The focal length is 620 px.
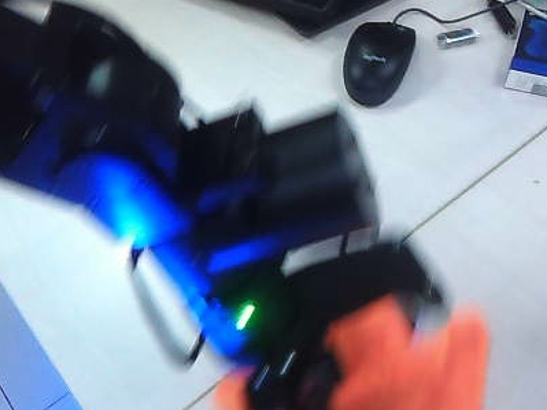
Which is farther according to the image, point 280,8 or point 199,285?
point 280,8

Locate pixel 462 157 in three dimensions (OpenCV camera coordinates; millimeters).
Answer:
(165, -42, 548)

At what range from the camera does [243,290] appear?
12.38 inches

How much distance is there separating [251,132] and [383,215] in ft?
0.86

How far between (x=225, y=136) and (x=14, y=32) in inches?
3.72

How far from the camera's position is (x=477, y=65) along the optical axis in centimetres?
61.5

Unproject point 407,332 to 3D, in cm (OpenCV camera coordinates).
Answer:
(6.8, 6.5, 31.8)

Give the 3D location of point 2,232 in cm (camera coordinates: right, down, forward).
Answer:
(-22.8, 2.3, 52.0)

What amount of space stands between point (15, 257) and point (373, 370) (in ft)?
1.07

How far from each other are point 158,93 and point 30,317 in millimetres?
290

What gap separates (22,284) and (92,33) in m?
0.30

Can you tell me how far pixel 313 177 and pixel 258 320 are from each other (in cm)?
8.6

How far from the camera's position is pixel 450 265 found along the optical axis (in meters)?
0.49

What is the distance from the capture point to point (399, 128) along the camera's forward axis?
572 mm

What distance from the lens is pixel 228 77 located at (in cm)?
62.0

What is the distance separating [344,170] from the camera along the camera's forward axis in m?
0.27

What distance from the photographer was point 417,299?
1.061 feet

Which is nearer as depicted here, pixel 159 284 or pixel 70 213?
pixel 159 284

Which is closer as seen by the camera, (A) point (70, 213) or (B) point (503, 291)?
(B) point (503, 291)

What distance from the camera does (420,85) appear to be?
602 mm

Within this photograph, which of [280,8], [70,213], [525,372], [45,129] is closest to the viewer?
[45,129]

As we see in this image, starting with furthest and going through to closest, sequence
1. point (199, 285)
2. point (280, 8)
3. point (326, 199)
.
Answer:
point (280, 8) → point (199, 285) → point (326, 199)

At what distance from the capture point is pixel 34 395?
4.116 feet
